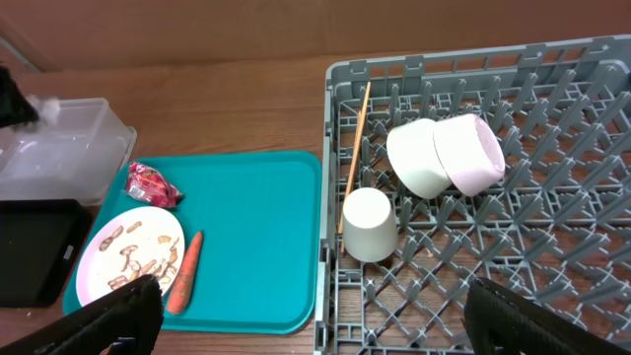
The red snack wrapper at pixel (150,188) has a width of 0.058 m.
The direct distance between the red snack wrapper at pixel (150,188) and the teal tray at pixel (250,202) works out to 0.196 m.
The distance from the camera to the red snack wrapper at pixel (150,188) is 0.588 m.
